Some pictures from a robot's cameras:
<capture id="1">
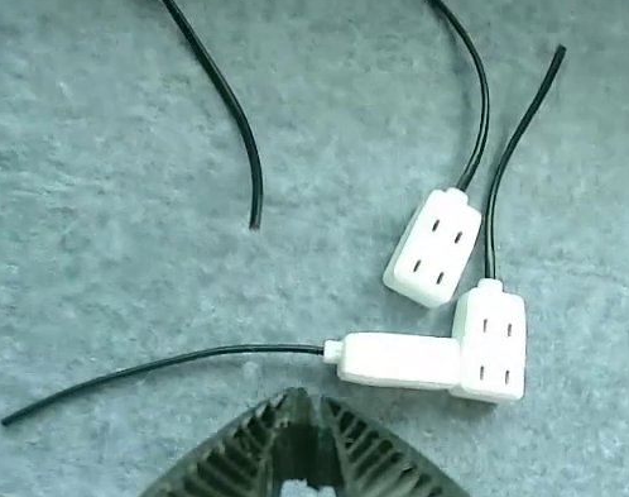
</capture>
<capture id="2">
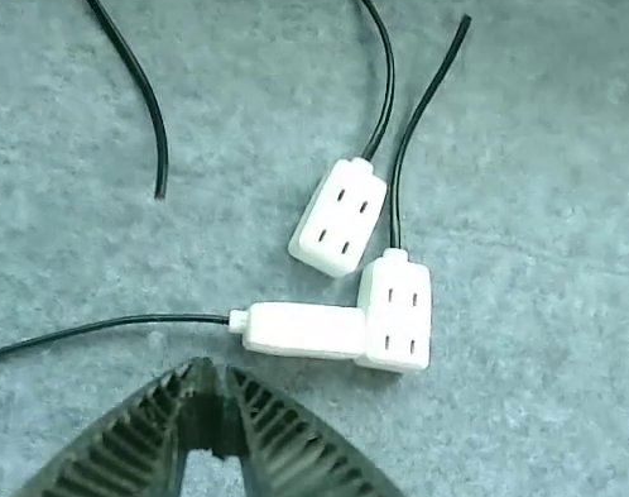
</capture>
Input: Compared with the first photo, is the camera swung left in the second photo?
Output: no
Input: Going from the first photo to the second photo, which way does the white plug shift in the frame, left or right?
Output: left
